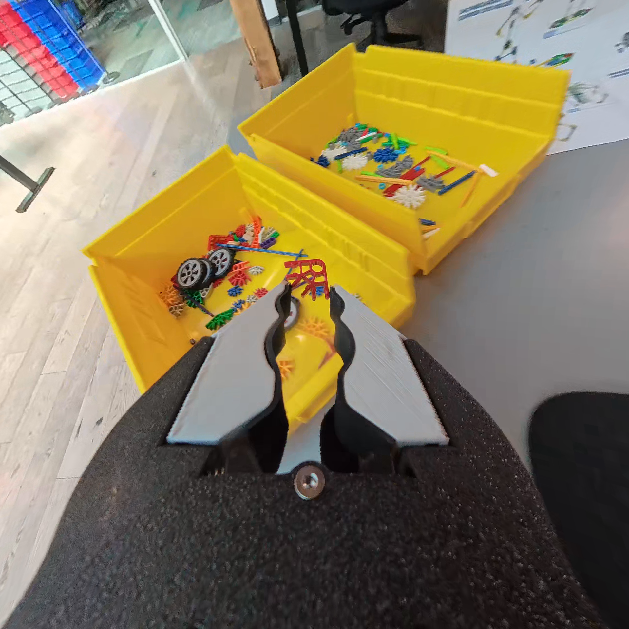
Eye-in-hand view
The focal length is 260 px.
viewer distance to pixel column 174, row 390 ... 7.5 cm
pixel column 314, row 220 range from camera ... 26.7 cm
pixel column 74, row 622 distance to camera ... 3.6 cm
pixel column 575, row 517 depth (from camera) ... 17.0 cm
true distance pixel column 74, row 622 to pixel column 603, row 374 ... 32.4 cm
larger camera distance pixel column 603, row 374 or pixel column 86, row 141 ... Pixel column 86, row 141
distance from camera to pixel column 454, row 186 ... 33.7 cm
